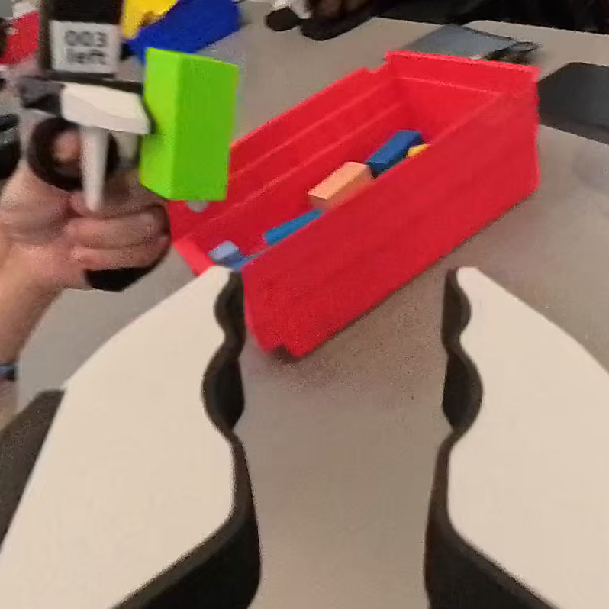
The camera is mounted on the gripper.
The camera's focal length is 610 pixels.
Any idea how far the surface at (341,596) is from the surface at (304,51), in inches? 44 inches.
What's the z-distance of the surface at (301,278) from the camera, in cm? 44 centimeters.
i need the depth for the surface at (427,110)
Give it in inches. 24 inches.
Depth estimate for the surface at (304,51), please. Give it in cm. 123 centimeters.
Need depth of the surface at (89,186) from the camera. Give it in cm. 31 centimeters.
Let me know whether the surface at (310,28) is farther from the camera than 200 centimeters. No.
